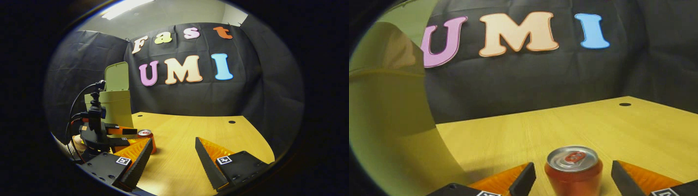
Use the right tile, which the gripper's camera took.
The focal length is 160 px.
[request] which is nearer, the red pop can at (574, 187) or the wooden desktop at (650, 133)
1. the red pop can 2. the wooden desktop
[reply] 1
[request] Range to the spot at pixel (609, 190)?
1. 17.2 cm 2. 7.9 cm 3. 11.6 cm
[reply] 1
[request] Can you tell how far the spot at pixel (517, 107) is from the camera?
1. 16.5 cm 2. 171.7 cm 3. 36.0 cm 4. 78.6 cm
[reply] 4
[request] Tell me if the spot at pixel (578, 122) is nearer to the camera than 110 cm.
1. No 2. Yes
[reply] 2
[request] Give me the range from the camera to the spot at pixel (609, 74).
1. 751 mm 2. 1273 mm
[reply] 1
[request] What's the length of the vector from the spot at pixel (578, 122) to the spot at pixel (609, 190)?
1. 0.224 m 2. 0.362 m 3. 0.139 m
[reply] 2
